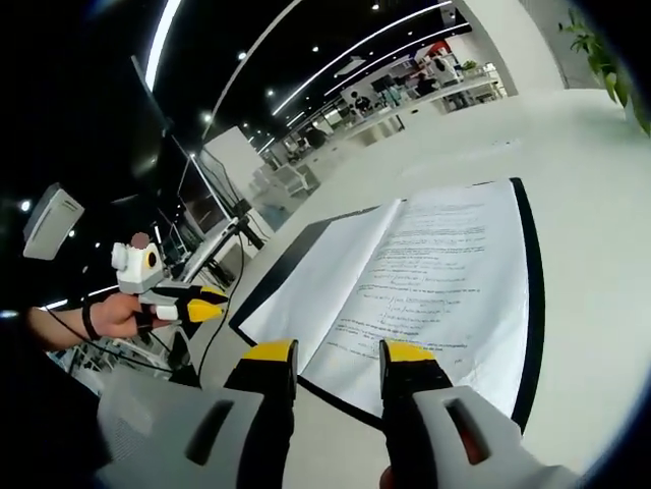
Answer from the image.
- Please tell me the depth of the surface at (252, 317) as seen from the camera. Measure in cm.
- 35.4 centimetres.
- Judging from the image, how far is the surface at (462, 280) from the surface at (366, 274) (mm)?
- 116 millimetres.
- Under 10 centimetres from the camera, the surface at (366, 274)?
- No.
